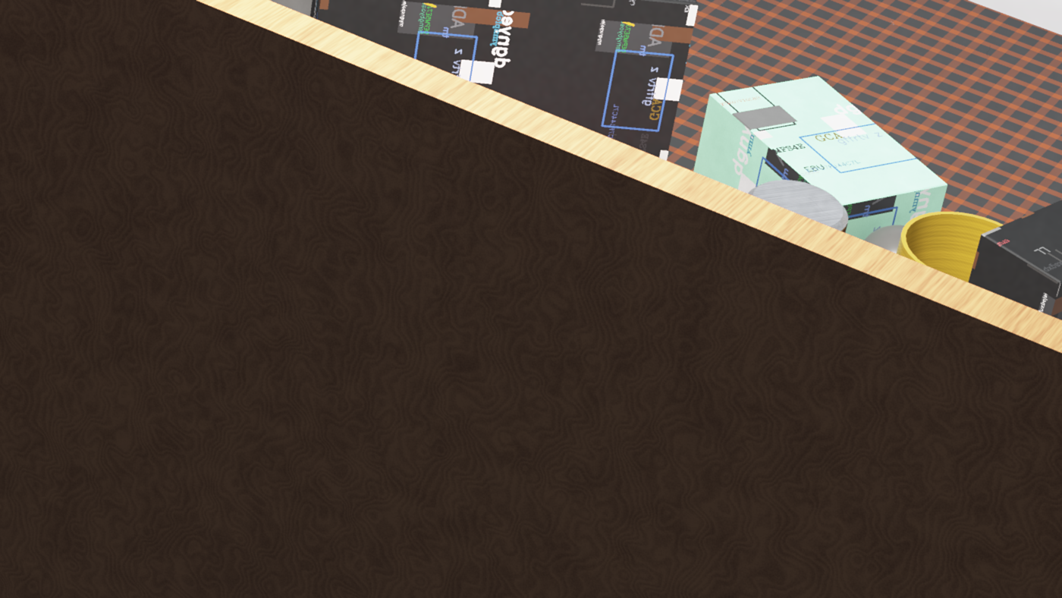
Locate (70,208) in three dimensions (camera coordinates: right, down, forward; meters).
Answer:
(-0.188, -0.037, 1.263)

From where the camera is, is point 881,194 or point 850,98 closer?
point 881,194

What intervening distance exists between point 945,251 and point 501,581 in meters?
0.861

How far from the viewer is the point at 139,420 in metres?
1.294

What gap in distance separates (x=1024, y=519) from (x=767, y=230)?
138 millimetres

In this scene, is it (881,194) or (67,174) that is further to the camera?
(881,194)

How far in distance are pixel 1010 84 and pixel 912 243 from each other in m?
0.422

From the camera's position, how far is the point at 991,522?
1.109 meters

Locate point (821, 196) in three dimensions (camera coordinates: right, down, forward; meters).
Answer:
(0.184, -0.065, 1.960)

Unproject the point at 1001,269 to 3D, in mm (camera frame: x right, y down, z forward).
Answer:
(275, -17, 1806)

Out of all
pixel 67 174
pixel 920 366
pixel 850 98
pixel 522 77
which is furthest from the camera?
pixel 850 98

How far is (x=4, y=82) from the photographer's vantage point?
1.251 meters

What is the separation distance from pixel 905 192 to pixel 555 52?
0.417 m

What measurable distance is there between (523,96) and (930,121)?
2.074 ft

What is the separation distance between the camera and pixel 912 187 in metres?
2.102

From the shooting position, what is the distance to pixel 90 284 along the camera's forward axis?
127.5 centimetres

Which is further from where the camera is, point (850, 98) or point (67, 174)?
point (850, 98)

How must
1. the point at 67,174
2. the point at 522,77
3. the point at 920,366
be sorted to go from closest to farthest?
the point at 920,366 → the point at 67,174 → the point at 522,77

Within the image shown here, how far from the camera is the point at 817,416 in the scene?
112.6 centimetres

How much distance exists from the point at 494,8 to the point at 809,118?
0.474 metres

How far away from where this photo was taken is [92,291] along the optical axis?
1276 mm

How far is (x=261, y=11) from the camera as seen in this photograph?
1185mm

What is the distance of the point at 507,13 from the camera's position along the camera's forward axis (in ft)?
5.719
